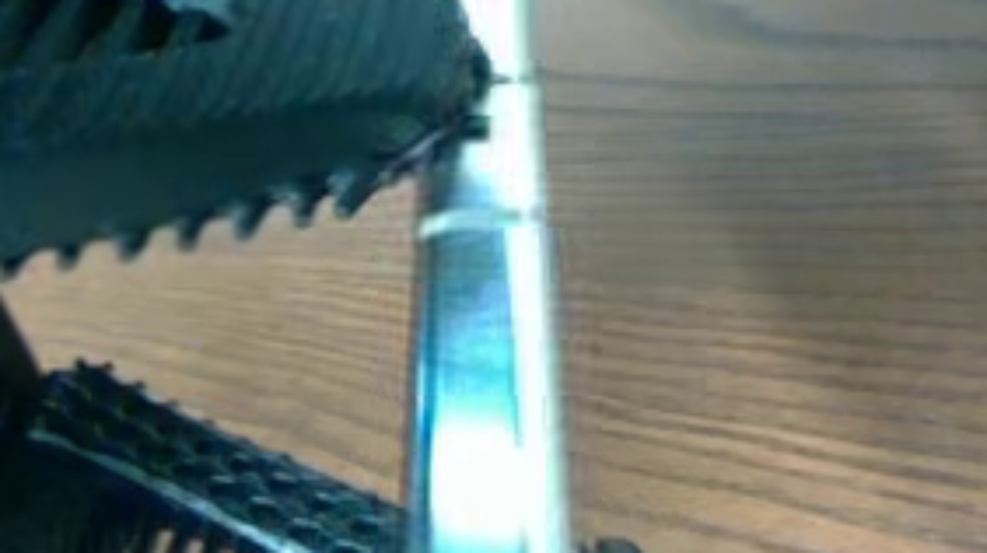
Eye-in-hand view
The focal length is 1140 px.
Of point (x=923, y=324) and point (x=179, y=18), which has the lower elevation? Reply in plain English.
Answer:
Of point (x=923, y=324) and point (x=179, y=18), point (x=923, y=324) is lower.
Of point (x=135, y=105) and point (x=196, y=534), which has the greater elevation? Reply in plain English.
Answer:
Of point (x=135, y=105) and point (x=196, y=534), point (x=135, y=105) is higher.
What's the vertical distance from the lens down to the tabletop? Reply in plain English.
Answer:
The lens's height over the tabletop is 0.261 meters.
